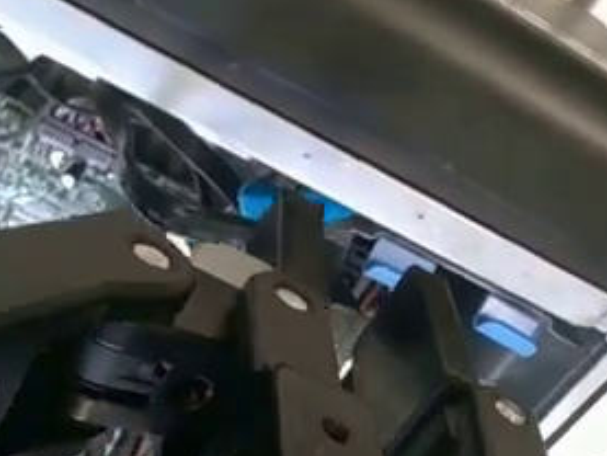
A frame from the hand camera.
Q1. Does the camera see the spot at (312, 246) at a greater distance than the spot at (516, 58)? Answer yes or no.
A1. no

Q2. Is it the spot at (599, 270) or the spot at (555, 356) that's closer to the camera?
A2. the spot at (599, 270)

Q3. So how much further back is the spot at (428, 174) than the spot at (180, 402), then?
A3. 7.3 cm

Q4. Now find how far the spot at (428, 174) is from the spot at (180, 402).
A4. 9.1 cm

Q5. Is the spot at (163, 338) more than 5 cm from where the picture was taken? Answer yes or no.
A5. yes

